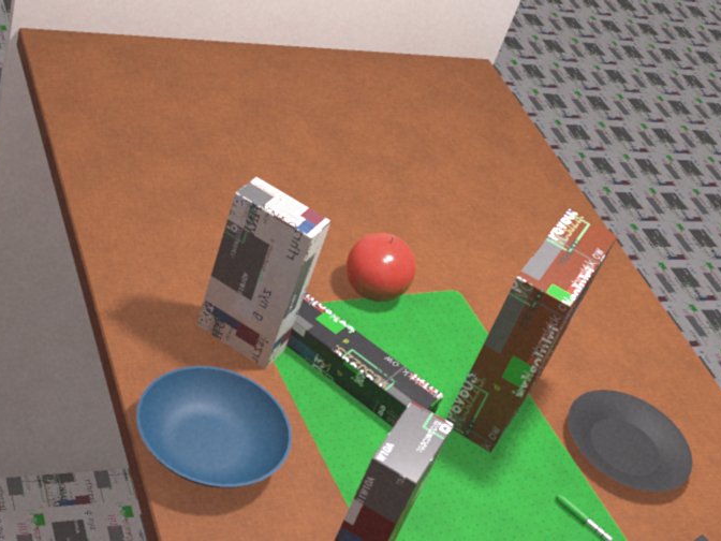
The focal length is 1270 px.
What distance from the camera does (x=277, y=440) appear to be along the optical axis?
1197mm

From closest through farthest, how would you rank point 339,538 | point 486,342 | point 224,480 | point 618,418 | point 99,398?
point 339,538, point 224,480, point 486,342, point 618,418, point 99,398

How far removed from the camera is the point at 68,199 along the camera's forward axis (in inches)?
55.18

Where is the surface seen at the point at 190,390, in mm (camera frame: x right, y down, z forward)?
(-164, 115, 1219)

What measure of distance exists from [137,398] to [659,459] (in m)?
0.558

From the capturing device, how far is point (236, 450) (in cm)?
119.3

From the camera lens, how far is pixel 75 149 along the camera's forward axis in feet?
4.831

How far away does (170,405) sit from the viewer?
120.2 cm

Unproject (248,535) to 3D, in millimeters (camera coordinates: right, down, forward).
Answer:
(-100, 236, 1128)

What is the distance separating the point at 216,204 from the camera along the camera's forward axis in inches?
58.01

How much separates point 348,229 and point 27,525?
0.998 meters

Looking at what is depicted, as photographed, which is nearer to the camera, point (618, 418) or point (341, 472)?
point (341, 472)

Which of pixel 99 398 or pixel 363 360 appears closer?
pixel 363 360

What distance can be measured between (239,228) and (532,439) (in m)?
0.384

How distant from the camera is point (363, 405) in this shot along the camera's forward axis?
129.5 centimetres

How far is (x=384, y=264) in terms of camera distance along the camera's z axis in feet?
4.520

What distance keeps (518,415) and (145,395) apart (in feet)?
1.349
